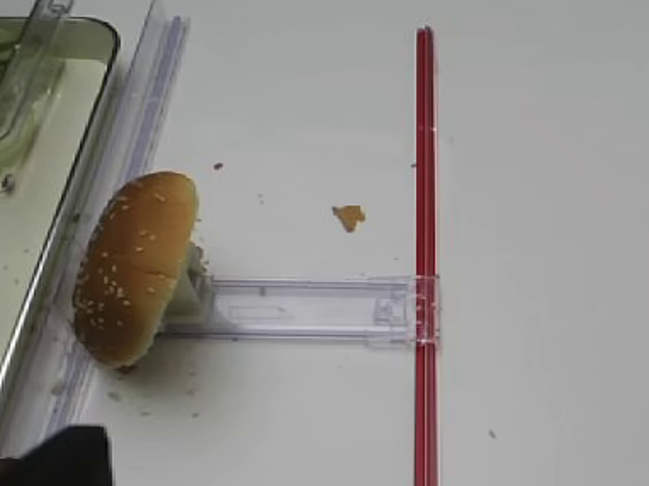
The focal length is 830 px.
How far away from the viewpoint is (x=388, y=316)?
0.407 meters

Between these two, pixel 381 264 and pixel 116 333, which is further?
pixel 381 264

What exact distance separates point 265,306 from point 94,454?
30.3 centimetres

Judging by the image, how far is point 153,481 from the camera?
0.362 m

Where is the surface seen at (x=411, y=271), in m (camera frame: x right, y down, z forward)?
(0.045, 0.014, 0.425)

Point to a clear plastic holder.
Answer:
(308,308)

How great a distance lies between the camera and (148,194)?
35.6cm

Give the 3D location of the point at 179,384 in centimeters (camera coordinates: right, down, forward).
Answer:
(-6.7, 6.6, 39.2)

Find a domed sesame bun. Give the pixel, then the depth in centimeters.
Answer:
(136, 291), 33.6 centimeters

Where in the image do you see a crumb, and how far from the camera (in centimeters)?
(347, 216), 45.1 centimeters

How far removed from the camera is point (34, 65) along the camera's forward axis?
49.6cm

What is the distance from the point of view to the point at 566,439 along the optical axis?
0.359m

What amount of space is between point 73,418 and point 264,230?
0.133 meters

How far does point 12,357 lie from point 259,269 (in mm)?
120

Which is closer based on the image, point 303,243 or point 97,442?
point 97,442

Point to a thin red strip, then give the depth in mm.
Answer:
(425, 322), 403 mm

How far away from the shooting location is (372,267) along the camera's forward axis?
42.7cm

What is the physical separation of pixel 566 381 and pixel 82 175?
11.07 inches

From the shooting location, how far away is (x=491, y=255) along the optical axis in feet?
1.403

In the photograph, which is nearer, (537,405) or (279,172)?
(537,405)

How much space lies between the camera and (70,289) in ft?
1.411
